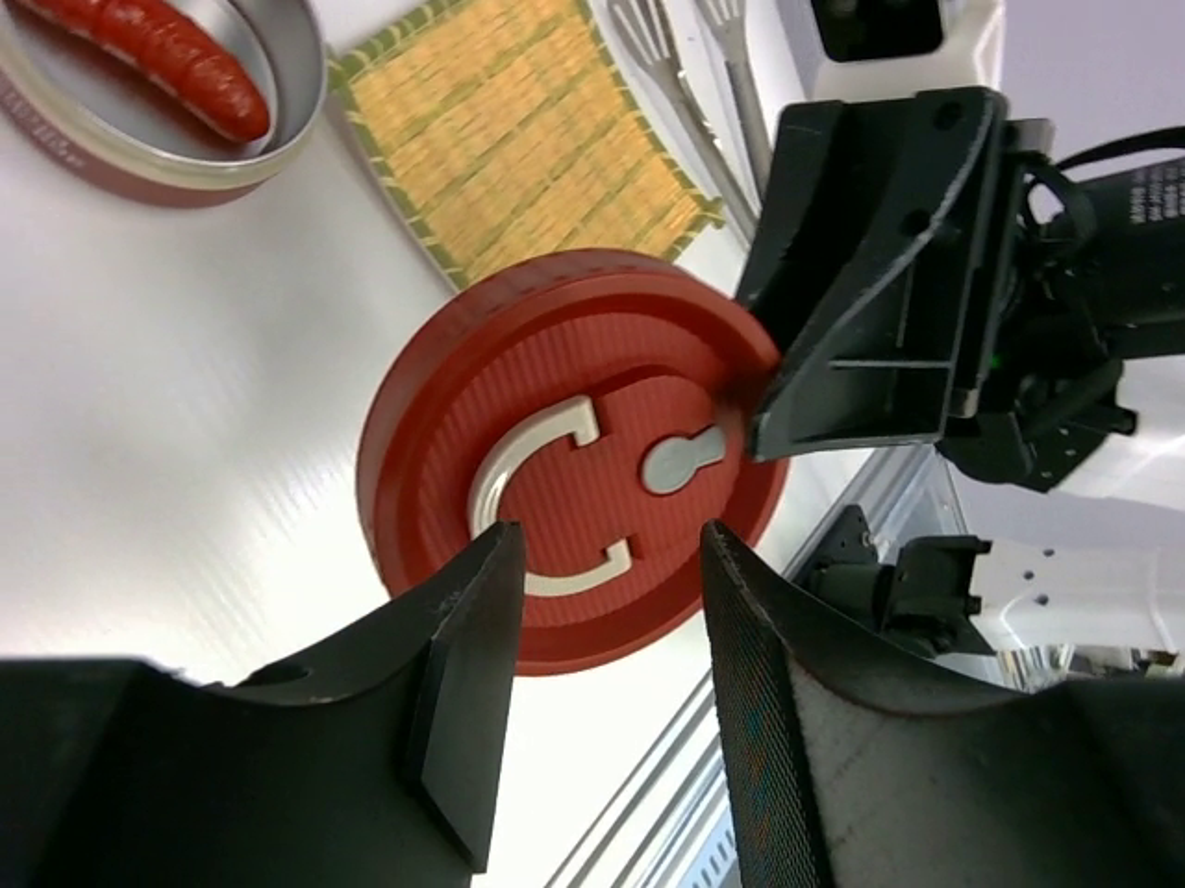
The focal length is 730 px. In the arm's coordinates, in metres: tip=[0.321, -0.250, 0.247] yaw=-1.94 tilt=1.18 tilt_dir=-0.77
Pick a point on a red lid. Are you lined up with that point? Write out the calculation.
Red lid: pixel (528, 406)
Spot straight below the gripper: (253, 546)
Offset right in the image: about -0.004 m
Offset up in the image: about 0.031 m
Image right, in the arm's axes = (cos(yaw), sin(yaw)) = (cos(-1.94), sin(-1.94)) = (-0.361, -0.933)
Image up, in the arm's axes = (-sin(yaw), cos(yaw)) = (0.933, -0.361)
Move = offset right * image right + offset up * image up = -0.004 * (-0.361, -0.933) + 0.031 * (0.933, -0.361) = (0.030, -0.007) m
Goal = tip + move = (0.321, -0.250) + (0.030, -0.007) = (0.351, -0.257) m
Length of the move = sqrt(0.030^2 + (-0.007)^2) = 0.031 m
Lined up (within 0.02 m)? 0.031 >= 0.02, so no
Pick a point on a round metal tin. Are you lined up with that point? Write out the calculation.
Round metal tin: pixel (178, 161)
Spot straight below the gripper: (253, 546)
Offset right in the image: about -0.054 m
Offset up in the image: about 0.136 m
Image right, in the arm's axes = (cos(yaw), sin(yaw)) = (cos(-1.94), sin(-1.94)) = (-0.361, -0.933)
Image up, in the arm's axes = (-sin(yaw), cos(yaw)) = (0.933, -0.361)
Move = offset right * image right + offset up * image up = -0.054 * (-0.361, -0.933) + 0.136 * (0.933, -0.361) = (0.146, 0.001) m
Goal = tip + move = (0.321, -0.250) + (0.146, 0.001) = (0.467, -0.249) m
Length of the move = sqrt(0.146^2 + 0.001^2) = 0.146 m
Lined up (within 0.02 m)? 0.146 >= 0.02, so no
